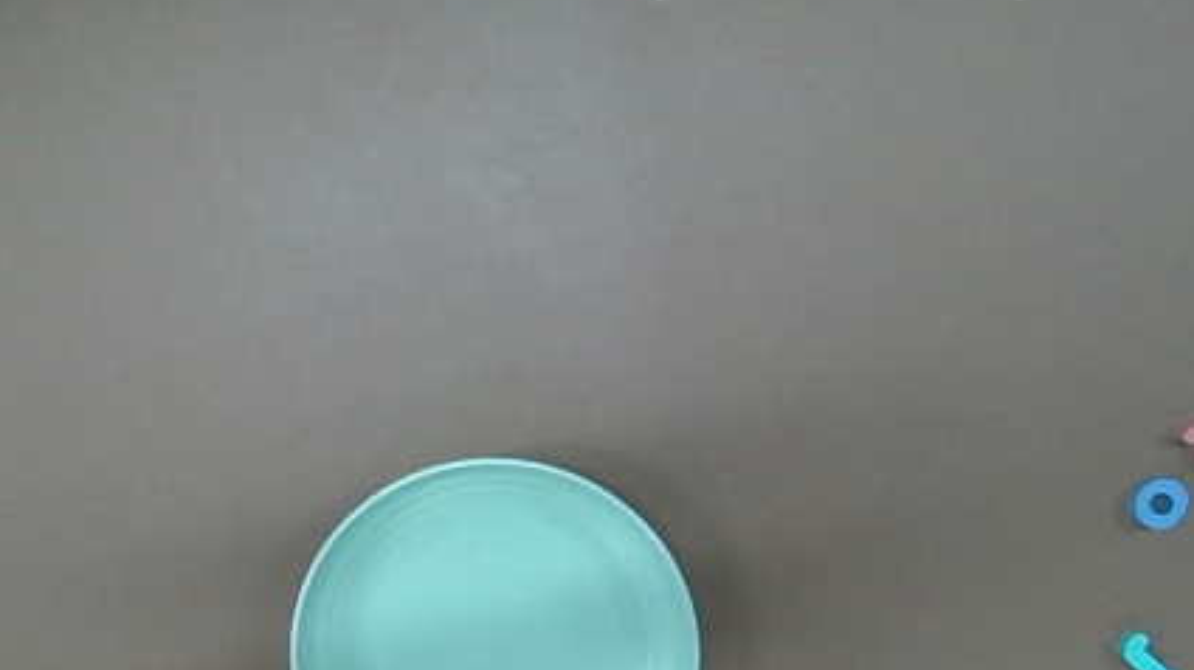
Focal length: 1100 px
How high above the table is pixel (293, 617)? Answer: 2.7 cm.
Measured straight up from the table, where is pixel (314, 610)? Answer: 1.6 cm.
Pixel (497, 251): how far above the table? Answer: 0.0 cm.
